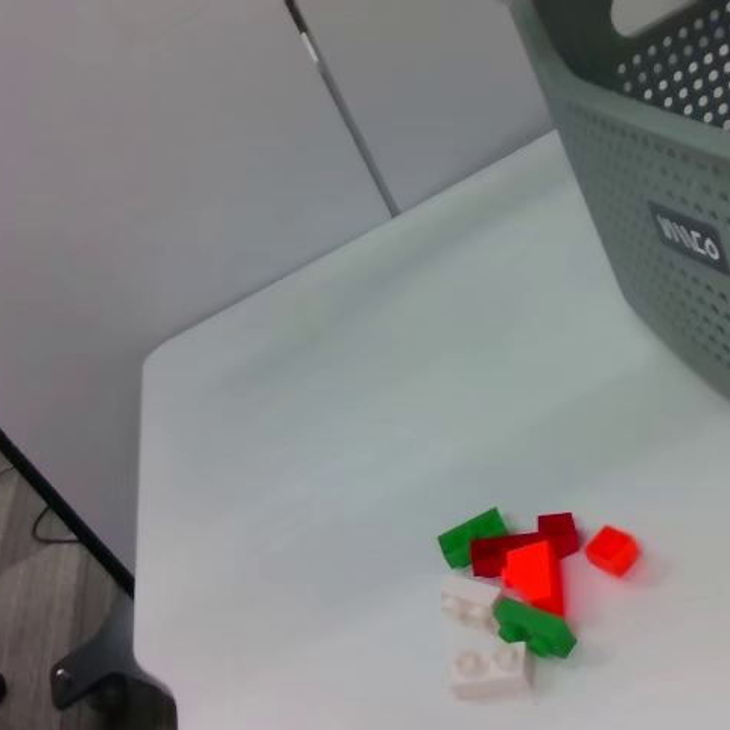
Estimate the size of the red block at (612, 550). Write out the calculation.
Actual size ≈ 1.8 cm
Endpoints: (597, 535), (629, 567)
Apparent size = √((629 - 597)² + (567 - 535)²) = 45 px
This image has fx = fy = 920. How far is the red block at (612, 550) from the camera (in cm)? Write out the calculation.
Depth = focal length · actual size / apparent size = 920 · 1.8 / 45 = 36.8 cm
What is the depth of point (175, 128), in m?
0.731
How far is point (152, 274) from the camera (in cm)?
77.8
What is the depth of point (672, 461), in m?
0.423
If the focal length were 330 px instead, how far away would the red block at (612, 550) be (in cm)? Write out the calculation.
Depth = focal length · actual size / apparent size = 330 · 1.8 / 45 = 13.2 cm
